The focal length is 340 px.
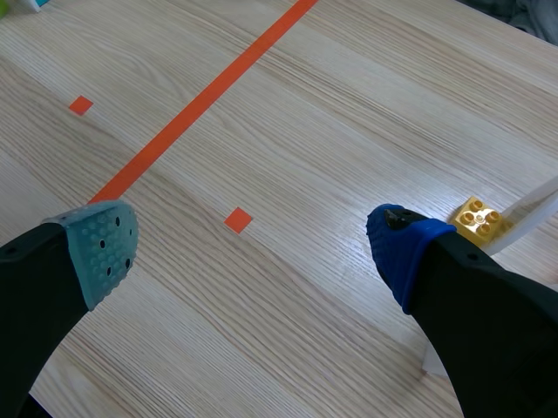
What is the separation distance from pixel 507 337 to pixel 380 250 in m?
0.049

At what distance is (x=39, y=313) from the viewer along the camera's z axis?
8.0 cm

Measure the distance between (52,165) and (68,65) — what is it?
13.0 cm

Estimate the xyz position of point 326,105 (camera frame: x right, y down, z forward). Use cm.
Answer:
(4.6, -11.0, 36.7)

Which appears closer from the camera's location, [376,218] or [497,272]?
[497,272]

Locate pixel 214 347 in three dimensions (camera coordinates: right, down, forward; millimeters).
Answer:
(-56, 114, 276)

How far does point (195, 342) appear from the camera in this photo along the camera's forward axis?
0.277 m

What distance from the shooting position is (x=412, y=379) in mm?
269

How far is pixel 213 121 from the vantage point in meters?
0.357

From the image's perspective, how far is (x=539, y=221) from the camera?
226 millimetres

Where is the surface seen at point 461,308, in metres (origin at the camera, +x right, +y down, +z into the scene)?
(0.042, 0.024, 0.080)

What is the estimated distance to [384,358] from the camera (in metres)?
0.274

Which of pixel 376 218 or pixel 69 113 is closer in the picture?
pixel 376 218

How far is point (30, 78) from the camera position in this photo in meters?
0.376

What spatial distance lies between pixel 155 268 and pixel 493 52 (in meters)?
0.444

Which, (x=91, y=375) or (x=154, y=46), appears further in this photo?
(x=154, y=46)

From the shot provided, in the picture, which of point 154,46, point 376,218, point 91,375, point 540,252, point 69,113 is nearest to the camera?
point 376,218

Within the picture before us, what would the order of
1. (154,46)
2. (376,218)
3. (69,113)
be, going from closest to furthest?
(376,218)
(69,113)
(154,46)

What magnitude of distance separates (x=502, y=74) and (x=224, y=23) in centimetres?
33.2

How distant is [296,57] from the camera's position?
392mm

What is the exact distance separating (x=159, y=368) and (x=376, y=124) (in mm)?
306

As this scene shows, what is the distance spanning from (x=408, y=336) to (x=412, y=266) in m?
0.216

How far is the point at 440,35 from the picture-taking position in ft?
1.342
